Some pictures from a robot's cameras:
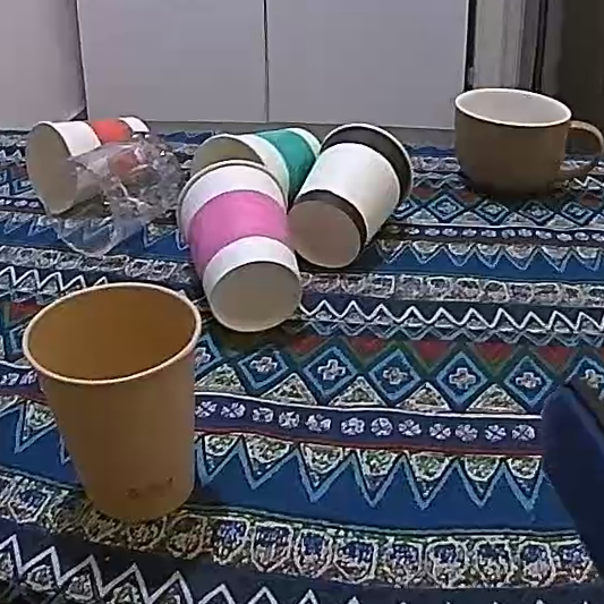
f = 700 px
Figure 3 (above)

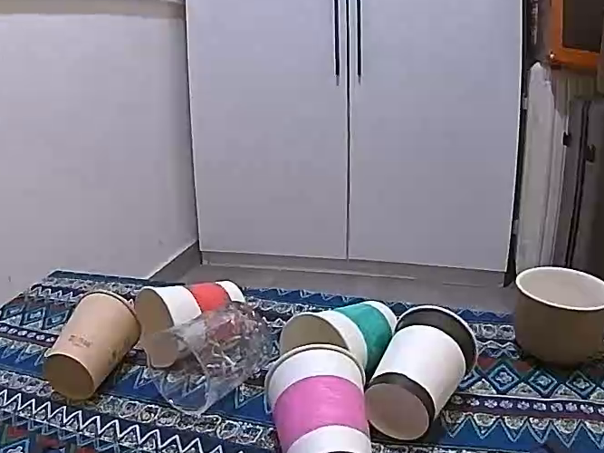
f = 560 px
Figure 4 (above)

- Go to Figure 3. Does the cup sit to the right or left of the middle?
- left
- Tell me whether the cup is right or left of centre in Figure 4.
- right
